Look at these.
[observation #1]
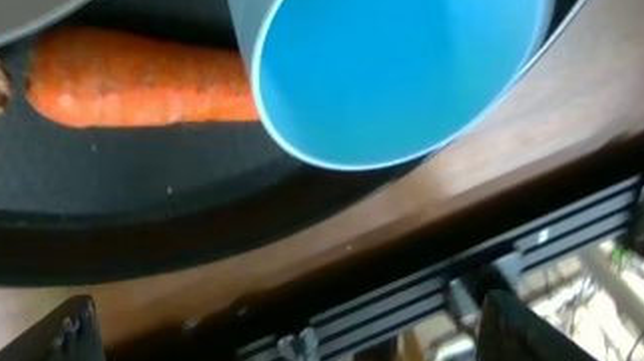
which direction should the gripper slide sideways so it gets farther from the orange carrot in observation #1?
right
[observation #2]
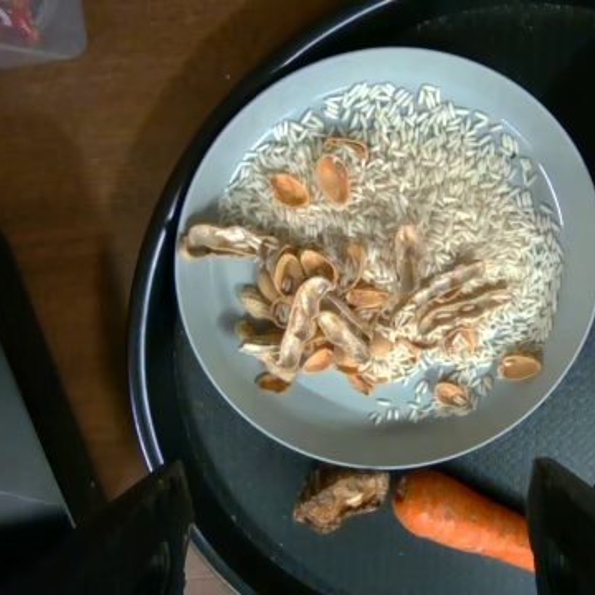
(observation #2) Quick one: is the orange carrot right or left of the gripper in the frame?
right
